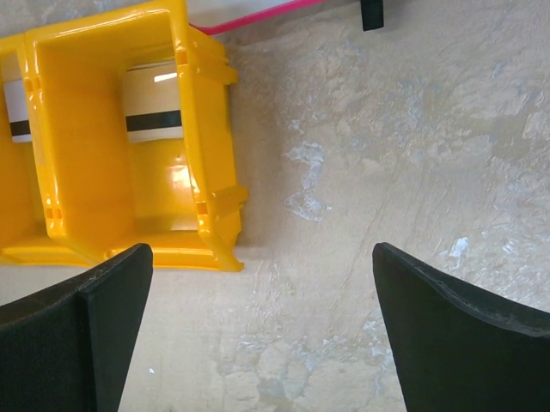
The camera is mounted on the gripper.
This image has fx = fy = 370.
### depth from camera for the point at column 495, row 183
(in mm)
The camera is separated from the point at column 495, row 183 by 247 millimetres.

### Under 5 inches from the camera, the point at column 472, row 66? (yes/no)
no

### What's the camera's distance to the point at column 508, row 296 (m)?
The point at column 508, row 296 has a depth from the camera of 0.255 metres.

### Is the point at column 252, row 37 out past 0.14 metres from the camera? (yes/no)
yes

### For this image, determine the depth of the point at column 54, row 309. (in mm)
In camera coordinates, the point at column 54, row 309 has a depth of 80 millimetres.

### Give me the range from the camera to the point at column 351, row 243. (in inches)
The point at column 351, row 243 has a depth from the camera of 11.0 inches.

